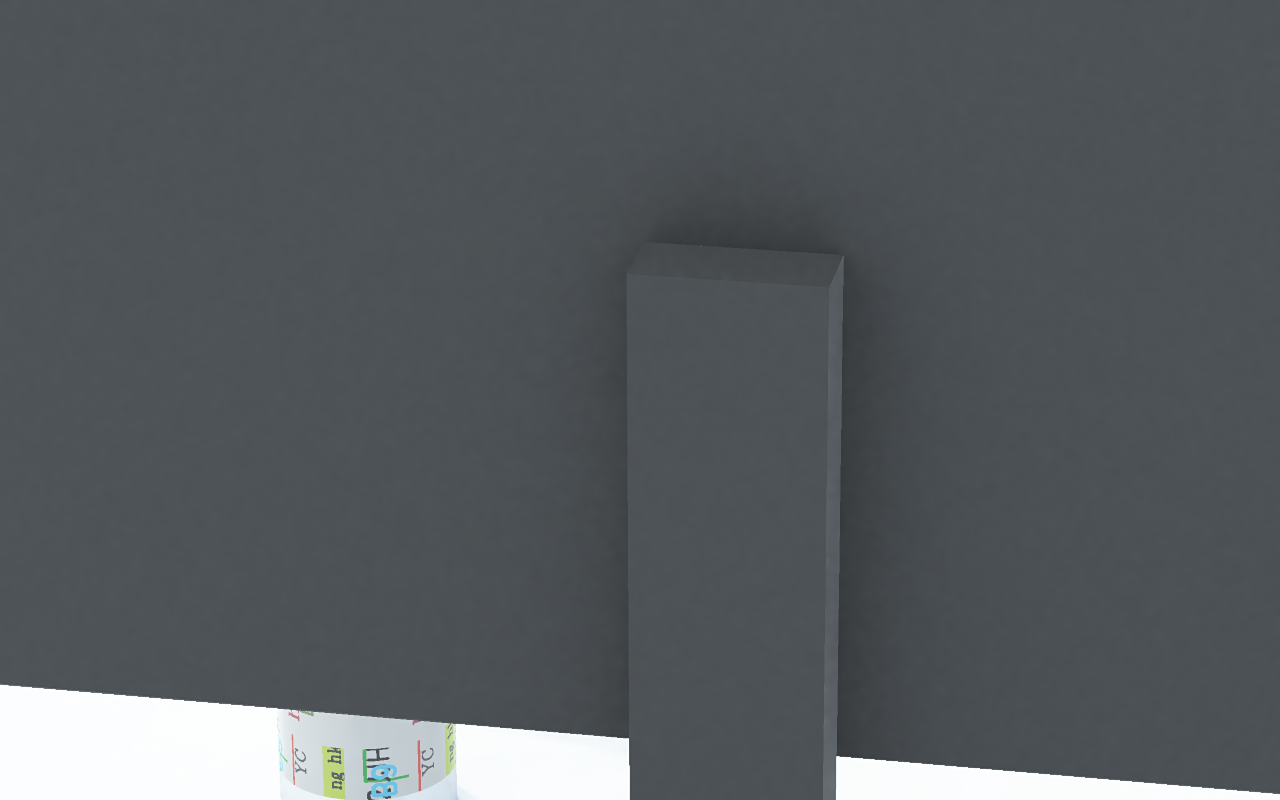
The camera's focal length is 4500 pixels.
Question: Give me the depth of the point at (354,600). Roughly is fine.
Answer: 1.3 m

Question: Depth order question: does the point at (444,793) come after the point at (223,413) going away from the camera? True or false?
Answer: True

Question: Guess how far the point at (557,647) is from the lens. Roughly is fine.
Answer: 1.3 m

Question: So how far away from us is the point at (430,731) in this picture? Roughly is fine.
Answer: 1.5 m

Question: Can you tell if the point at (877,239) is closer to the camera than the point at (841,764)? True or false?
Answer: True

